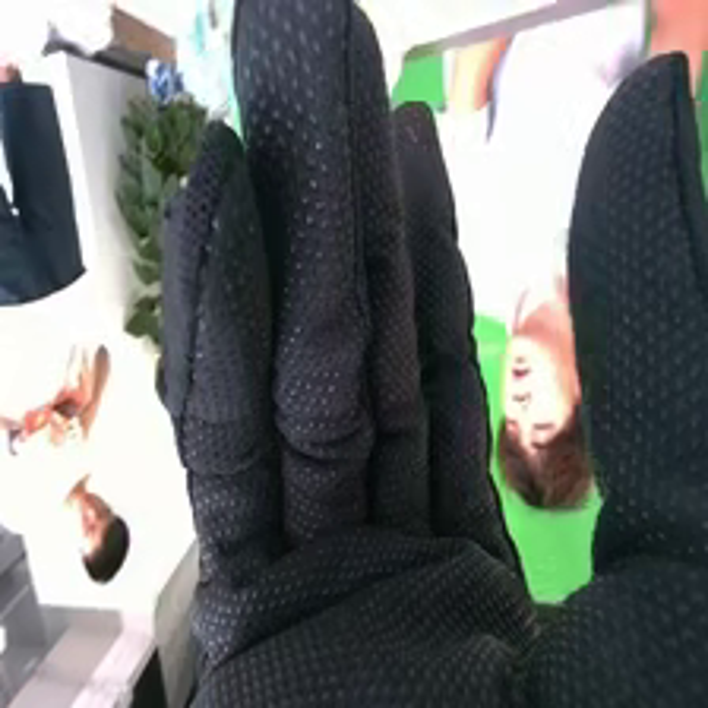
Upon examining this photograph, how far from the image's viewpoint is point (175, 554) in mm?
2840

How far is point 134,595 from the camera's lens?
8.602ft

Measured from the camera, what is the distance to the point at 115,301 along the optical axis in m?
2.44

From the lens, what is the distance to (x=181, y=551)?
287.5 cm

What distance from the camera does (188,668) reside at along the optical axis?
116.38 inches

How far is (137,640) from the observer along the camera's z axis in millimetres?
2685
